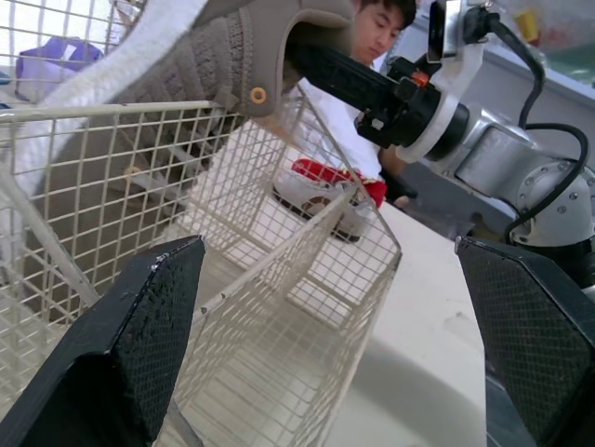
Distance between the surface at (520, 293) and the surface at (455, 114) please
1. 21.0 cm 2. 31.4 cm
1.
13 cm: is the surface at (512, 358) farther than that from the camera?
1. Yes 2. No
2.
Range to the surface at (533, 148)?
1. 43.8 cm 2. 25.5 cm
2.
How far from the surface at (545, 241) is the surface at (512, 358)?
1. 23.9 cm 2. 50.7 cm
1.
For this image, is the surface at (223, 251) less than 27 cm away from the camera?
1. Yes 2. No
2.
How far does the camera sit from the surface at (545, 241)?
1. 13.9 cm 2. 7.2 cm 3. 27.0 cm
3.
quick q: the surface at (350, 45) under 9.3 cm from the cam?
1. Yes 2. No
2.
